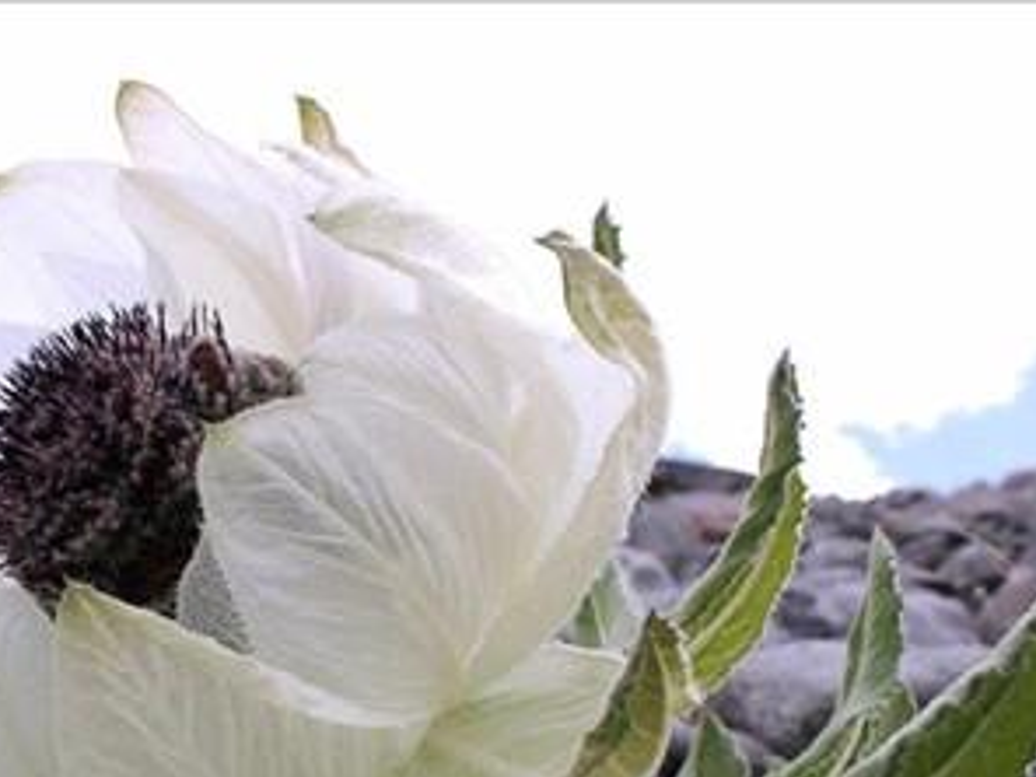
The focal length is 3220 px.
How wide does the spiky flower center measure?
0.049 metres

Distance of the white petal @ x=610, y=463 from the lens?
0.459 metres

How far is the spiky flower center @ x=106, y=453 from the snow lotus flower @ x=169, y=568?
0.020 metres

